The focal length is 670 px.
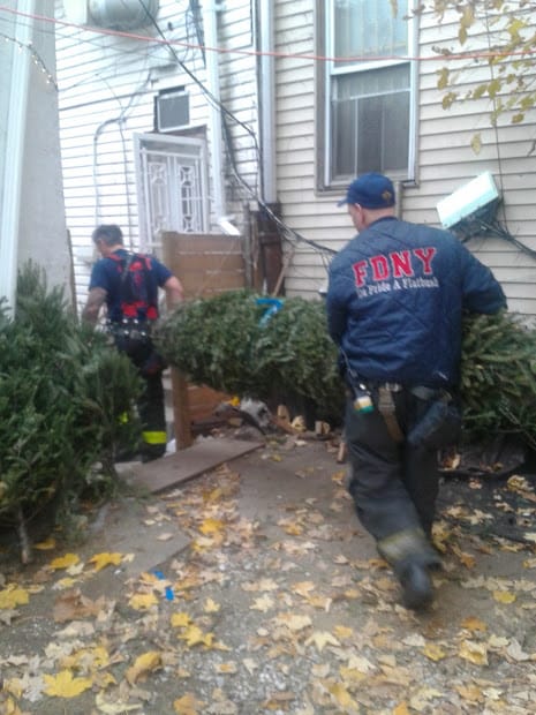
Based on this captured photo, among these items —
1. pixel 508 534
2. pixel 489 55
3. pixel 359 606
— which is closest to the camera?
pixel 359 606

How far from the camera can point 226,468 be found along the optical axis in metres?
5.17

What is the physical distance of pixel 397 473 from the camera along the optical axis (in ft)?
11.6

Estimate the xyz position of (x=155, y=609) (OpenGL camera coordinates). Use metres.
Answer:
(-0.56, -1.24, -3.32)

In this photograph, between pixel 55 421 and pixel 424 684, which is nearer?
pixel 424 684

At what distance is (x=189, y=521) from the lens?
168 inches

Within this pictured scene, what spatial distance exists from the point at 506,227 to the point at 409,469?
11.2ft

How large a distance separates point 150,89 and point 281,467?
619 cm

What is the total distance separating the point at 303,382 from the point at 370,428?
1225 millimetres

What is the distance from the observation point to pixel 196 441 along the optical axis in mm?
6477

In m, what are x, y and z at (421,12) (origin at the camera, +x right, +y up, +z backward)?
(1.26, 2.84, -5.55)

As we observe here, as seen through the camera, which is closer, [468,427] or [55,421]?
[55,421]

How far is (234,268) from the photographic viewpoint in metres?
7.43

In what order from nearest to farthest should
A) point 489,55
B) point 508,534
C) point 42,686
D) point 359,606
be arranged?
point 42,686, point 359,606, point 508,534, point 489,55

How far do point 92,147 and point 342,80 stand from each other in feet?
14.9

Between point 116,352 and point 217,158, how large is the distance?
442 cm

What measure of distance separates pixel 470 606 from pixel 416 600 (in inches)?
15.8

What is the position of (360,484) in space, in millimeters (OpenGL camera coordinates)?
(488, -673, -3564)

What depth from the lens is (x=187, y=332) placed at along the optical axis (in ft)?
17.2

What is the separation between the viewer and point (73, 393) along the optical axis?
160 inches

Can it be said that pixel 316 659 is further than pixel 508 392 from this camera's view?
No

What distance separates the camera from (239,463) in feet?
17.4

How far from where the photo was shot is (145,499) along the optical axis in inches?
178
